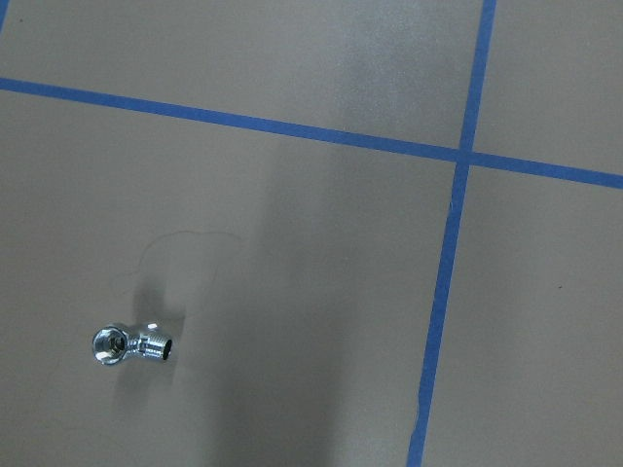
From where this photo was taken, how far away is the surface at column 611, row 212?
Looks like 0.332 m.

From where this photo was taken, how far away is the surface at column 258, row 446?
Looks like 0.330 m.

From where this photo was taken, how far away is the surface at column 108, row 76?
Looks like 0.370 m.

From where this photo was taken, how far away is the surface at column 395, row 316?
Looks like 0.334 m.

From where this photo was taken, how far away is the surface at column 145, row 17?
Looks like 0.373 m.

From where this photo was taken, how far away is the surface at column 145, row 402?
Looks like 0.339 m.

